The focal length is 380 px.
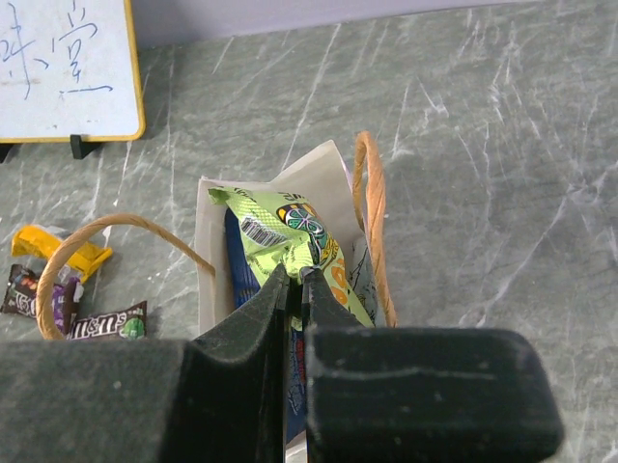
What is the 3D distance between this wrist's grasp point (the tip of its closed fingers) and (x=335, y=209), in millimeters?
128

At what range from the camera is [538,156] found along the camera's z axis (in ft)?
1.259

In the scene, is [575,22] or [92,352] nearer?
[92,352]

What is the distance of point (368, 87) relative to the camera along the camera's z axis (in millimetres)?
453

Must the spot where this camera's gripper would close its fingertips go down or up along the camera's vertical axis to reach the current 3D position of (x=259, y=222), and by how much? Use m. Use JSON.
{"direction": "up", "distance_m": 0.019}

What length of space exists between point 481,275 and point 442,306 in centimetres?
4.7

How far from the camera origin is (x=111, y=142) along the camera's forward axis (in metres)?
0.508

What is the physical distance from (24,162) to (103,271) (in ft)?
0.760

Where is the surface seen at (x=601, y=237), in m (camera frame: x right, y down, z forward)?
(0.264, 0.008, 0.348)

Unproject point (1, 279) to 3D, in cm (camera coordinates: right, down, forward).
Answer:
(-39.6, 6.4, 47.2)

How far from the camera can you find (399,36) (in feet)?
1.536

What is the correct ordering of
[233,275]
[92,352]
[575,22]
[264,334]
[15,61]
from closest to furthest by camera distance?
[92,352] → [264,334] → [233,275] → [575,22] → [15,61]

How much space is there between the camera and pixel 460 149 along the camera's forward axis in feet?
1.325

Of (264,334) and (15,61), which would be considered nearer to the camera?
(264,334)

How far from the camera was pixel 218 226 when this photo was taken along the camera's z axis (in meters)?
0.224

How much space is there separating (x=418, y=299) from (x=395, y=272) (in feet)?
0.111

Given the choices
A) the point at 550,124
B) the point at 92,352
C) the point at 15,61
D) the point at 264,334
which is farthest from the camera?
the point at 15,61

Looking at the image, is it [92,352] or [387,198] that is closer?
[92,352]

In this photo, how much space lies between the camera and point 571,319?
331mm

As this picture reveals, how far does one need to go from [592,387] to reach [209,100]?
511mm

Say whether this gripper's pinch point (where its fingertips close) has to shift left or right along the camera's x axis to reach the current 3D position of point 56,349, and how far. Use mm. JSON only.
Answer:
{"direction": "left", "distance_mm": 20}

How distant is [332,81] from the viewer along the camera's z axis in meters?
0.466

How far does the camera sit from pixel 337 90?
0.460 metres

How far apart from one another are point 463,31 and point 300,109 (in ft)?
0.708

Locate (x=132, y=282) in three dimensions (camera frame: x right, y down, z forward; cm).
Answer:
(-21.0, 6.1, 43.2)

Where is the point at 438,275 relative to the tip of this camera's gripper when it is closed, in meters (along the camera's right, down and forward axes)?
(0.121, 0.028, 0.217)

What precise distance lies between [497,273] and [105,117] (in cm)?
48.6
